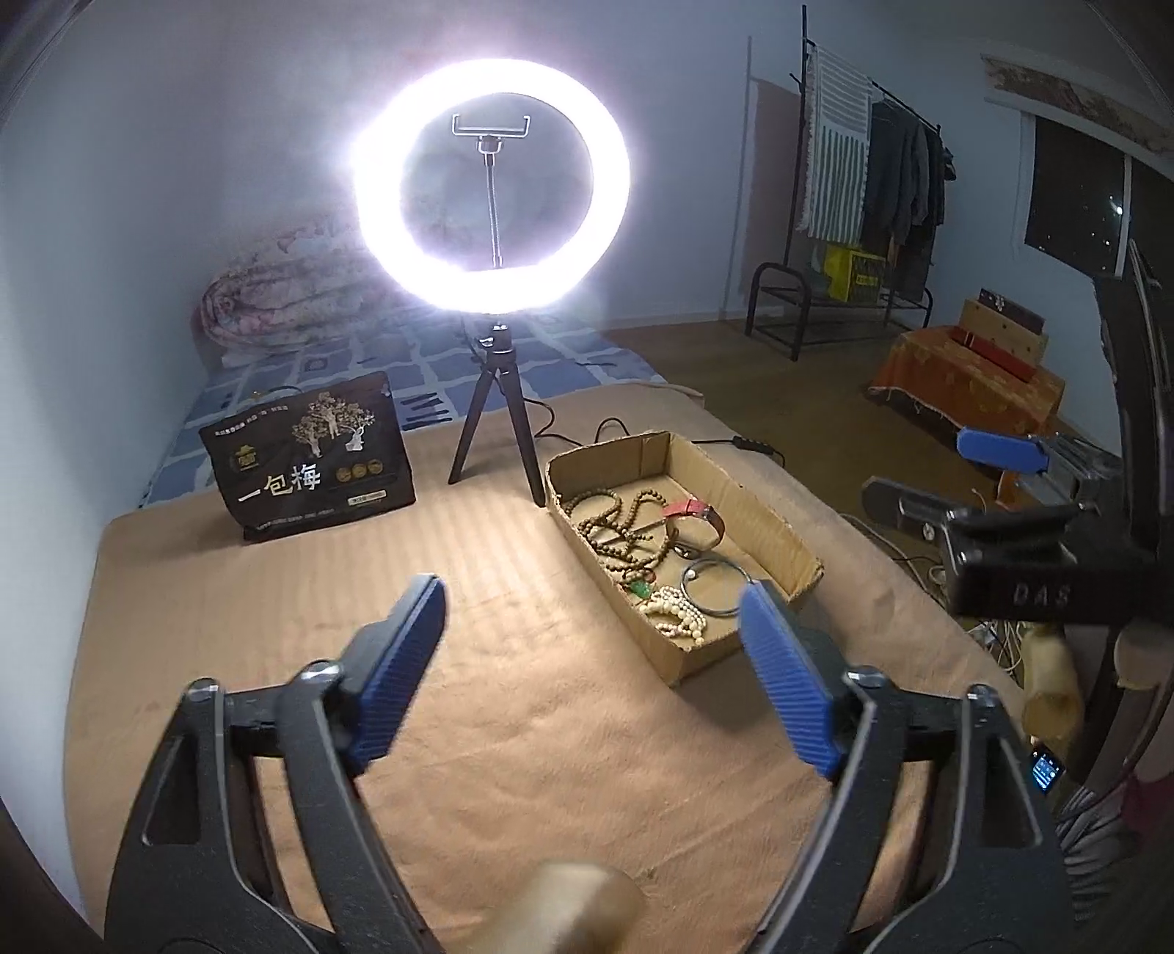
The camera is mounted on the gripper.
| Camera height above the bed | 34 cm. |
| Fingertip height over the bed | 23 cm. |
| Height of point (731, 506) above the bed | 4 cm. |
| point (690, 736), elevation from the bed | 0 cm. |
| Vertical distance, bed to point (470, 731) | 0 cm. |
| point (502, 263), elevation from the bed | 26 cm. |
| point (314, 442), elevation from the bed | 10 cm. |
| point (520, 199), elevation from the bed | 32 cm. |
